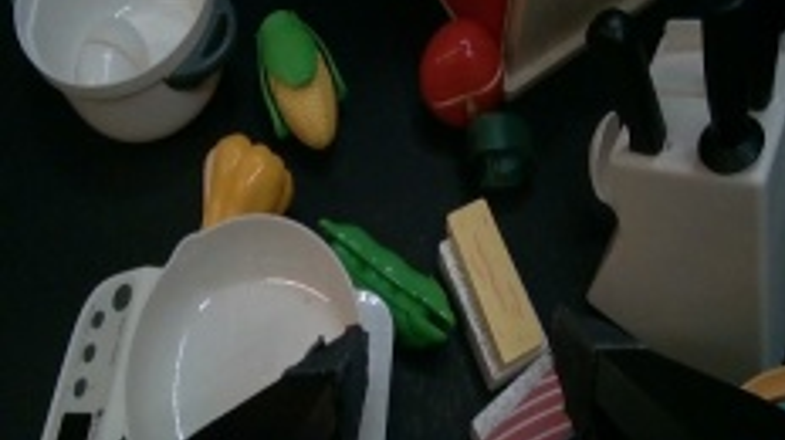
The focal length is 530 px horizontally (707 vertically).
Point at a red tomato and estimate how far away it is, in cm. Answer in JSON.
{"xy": [458, 69], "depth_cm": 33.1}
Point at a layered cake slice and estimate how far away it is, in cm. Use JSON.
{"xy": [509, 323], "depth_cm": 29.0}
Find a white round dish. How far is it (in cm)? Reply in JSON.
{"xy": [120, 1], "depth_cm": 36.1}
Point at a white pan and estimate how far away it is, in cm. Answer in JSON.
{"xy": [231, 340], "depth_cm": 26.7}
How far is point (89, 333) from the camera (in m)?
0.290
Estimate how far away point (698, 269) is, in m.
0.250
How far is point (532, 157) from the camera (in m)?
0.334
